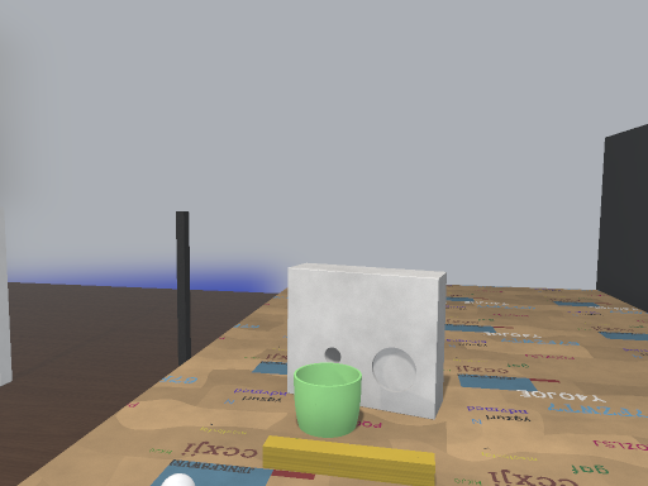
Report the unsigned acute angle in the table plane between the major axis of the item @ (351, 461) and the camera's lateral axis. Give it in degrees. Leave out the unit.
11
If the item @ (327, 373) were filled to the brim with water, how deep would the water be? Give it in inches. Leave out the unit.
1.8
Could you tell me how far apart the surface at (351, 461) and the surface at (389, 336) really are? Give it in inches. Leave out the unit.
5.5
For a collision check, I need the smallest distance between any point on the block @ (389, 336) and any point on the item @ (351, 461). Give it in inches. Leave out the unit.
3.8
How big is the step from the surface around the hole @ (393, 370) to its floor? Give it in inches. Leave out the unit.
0.2
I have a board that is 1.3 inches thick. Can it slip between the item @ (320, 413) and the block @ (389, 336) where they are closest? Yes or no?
No.
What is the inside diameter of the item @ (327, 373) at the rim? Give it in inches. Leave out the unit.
2.3
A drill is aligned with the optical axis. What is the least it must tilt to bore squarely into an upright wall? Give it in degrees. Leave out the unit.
5
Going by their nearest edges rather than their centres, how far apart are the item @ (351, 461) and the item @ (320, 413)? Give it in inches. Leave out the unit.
1.4
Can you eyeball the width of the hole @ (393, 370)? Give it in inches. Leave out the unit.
1.8
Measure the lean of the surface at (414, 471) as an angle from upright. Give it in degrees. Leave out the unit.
0
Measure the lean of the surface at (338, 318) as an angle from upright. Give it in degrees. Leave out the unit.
0
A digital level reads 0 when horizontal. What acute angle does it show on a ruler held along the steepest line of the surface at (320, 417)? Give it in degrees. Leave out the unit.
84
